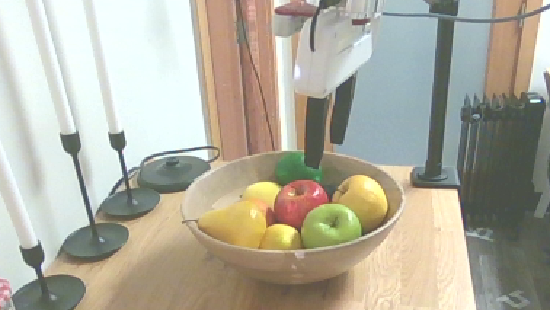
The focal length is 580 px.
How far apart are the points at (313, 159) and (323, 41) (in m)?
0.15
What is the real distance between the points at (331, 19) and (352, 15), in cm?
5.5
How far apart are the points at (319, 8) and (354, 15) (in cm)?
7.3
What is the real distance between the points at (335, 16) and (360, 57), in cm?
11.2
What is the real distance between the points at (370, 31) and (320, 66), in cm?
16.5
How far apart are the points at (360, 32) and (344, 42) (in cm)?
6.2
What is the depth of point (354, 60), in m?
0.66
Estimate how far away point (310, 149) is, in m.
0.67
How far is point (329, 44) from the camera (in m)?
0.56
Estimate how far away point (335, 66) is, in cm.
59.6
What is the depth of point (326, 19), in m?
0.57
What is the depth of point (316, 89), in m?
0.58
